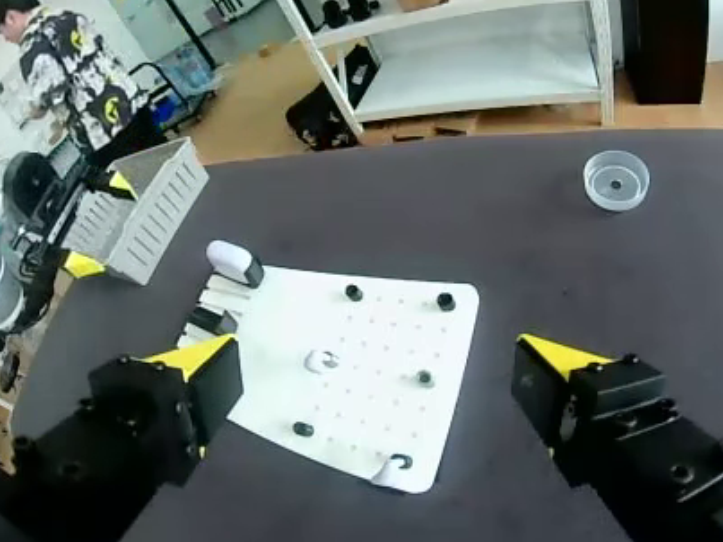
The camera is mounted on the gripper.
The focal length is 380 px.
In this image, the spot at column 196, row 201 is behind the spot at column 492, row 393 by roughly 31.8 centimeters.
The direct distance between the spot at column 542, row 490 and the spot at column 196, row 201 works out to 58.0 centimeters.
From where the picture was taken, the spot at column 393, row 359 is about 28.3 centimeters away.
